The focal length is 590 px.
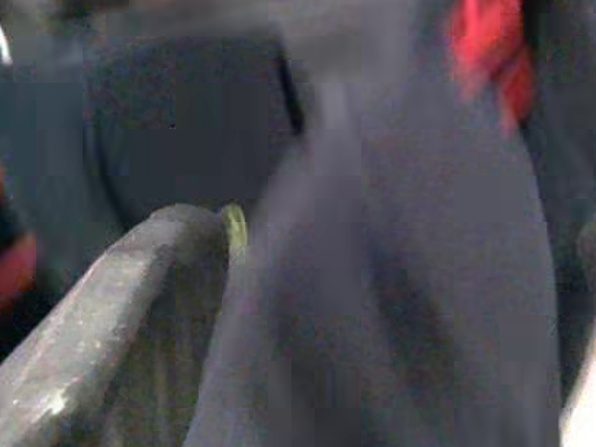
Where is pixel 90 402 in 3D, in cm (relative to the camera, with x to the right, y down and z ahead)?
(-1.9, 1.7, 5.9)

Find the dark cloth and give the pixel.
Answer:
[390,330]

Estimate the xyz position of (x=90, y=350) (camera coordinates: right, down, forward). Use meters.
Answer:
(-0.020, 0.012, 0.061)

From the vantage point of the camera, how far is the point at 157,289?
0.071 metres

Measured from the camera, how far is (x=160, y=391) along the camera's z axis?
0.238ft

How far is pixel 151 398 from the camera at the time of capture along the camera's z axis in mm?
70

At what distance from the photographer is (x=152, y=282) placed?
71mm

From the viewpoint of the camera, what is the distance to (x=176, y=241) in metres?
0.079

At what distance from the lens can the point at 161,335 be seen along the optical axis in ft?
0.236

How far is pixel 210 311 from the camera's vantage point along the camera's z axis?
0.309ft

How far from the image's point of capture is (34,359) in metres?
0.062
